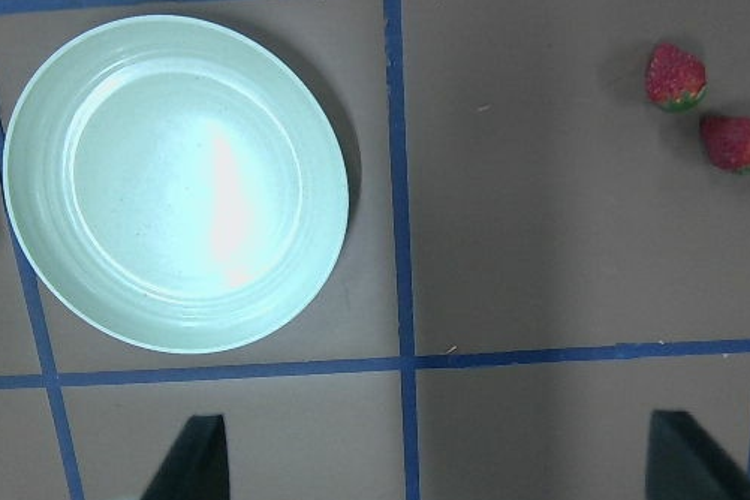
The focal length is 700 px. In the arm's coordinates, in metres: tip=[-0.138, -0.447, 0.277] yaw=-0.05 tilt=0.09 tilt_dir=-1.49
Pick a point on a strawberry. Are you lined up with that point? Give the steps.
Strawberry: pixel (675, 80)
Where the gripper would land: (409, 185)
Error right in the image ≈ 0.145 m
Error up in the image ≈ 0.061 m
Image right, in the arm's axes = (cos(yaw), sin(yaw)) = (cos(-0.05), sin(-0.05)) = (0.999, -0.050)
Image up, in the arm's axes = (-sin(yaw), cos(yaw)) = (0.050, 0.999)
Move = error right × image right + error up × image up = 0.145 × (0.999, -0.050) + 0.061 × (0.050, 0.999) = (0.148, 0.054) m
New position = tip + move = (-0.138, -0.447) + (0.148, 0.054) = (0.010, -0.393) m
Distance to move = √(0.148² + 0.054²) = 0.158 m
Lined up (within 0.02 m)? 0.158 ≥ 0.02, so no
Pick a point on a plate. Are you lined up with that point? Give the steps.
Plate: pixel (175, 183)
Where the gripper would land: (409, 185)
Error right in the image ≈ -0.140 m
Error up in the image ≈ 0.005 m
Image right, in the arm's axes = (cos(yaw), sin(yaw)) = (cos(-0.05), sin(-0.05)) = (0.999, -0.050)
Image up, in the arm's axes = (-sin(yaw), cos(yaw)) = (0.050, 0.999)
Move = error right × image right + error up × image up = -0.140 × (0.999, -0.050) + 0.005 × (0.050, 0.999) = (-0.140, 0.012) m
New position = tip + move = (-0.138, -0.447) + (-0.140, 0.012) = (-0.278, -0.435) m
Distance to move = √((-0.140)² + 0.012²) = 0.141 m
Lined up (within 0.02 m)? 0.141 ≥ 0.02, so no
